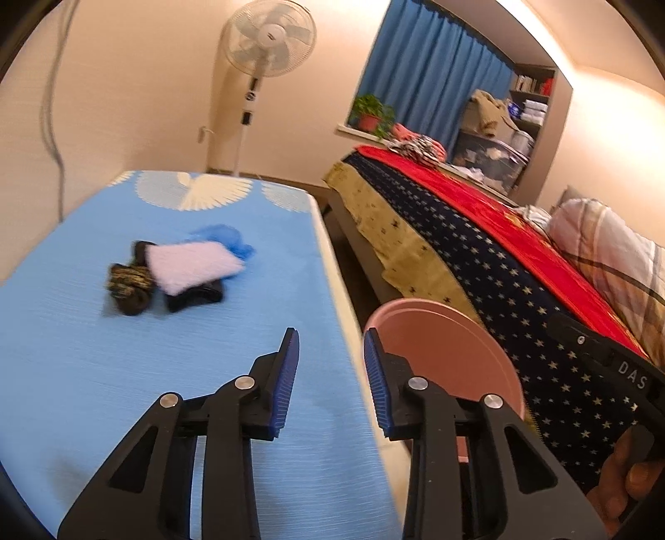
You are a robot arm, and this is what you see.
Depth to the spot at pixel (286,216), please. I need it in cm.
~43.9 centimetres
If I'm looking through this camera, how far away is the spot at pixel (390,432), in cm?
~6.5 centimetres
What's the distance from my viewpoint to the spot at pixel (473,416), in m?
~0.064 metres
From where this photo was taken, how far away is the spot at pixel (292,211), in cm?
~45.9 centimetres
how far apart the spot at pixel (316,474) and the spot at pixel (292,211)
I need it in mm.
~414 millimetres
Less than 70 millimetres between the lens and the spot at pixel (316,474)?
no
